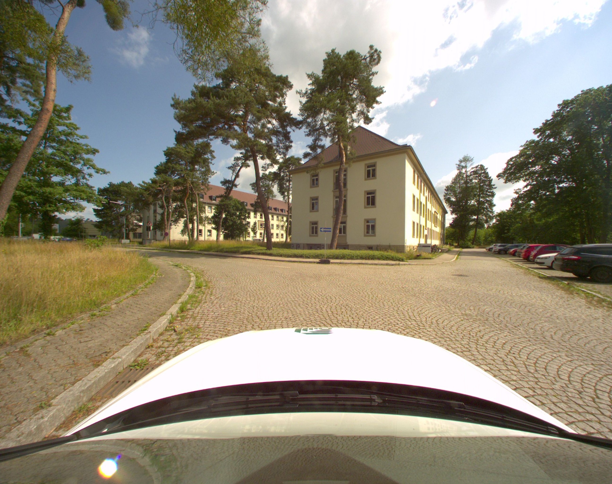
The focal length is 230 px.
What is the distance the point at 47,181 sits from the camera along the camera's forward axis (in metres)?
19.5

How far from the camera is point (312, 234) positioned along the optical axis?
33554 mm

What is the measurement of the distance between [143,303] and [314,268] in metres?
8.22

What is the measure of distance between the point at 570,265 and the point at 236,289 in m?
13.6

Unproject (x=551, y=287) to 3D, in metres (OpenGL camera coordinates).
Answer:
(8.50, -1.61, -8.07)

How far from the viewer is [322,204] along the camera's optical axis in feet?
107

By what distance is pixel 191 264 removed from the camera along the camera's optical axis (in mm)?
13906

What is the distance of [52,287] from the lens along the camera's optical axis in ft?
15.4

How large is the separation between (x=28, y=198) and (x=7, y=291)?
2321 cm

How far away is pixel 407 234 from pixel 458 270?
15422 mm

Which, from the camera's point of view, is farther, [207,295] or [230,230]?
[230,230]

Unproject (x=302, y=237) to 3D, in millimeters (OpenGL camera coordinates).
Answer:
(-1150, 498, -34454)

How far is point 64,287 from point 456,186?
303 feet

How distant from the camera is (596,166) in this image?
112 feet

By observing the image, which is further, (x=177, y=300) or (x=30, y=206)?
(x=30, y=206)

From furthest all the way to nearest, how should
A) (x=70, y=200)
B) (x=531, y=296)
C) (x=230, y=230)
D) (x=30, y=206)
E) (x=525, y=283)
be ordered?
(x=230, y=230), (x=70, y=200), (x=30, y=206), (x=525, y=283), (x=531, y=296)

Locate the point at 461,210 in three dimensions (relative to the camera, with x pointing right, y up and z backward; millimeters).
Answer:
(46392, 9132, -70499)

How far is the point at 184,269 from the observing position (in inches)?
414

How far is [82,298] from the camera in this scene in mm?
4611

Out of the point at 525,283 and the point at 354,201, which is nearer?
the point at 525,283

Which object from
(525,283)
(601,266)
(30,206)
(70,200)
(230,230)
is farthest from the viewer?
(230,230)

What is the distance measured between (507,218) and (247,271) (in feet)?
291

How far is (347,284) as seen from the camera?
7.87 m
